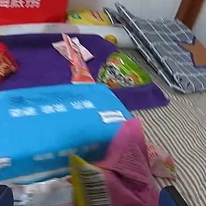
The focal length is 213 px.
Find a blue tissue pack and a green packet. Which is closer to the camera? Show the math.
Blue tissue pack: pixel (38, 126), depth ≈ 17.2 cm
Green packet: pixel (123, 70), depth ≈ 28.2 cm
Depths: 17.2 < 28.2
Answer: blue tissue pack
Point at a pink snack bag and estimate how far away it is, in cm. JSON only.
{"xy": [118, 202], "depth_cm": 13.5}
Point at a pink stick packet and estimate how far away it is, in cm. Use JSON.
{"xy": [78, 60], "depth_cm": 33.9}
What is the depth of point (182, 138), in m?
0.293
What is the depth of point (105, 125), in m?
0.190
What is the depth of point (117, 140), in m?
0.175
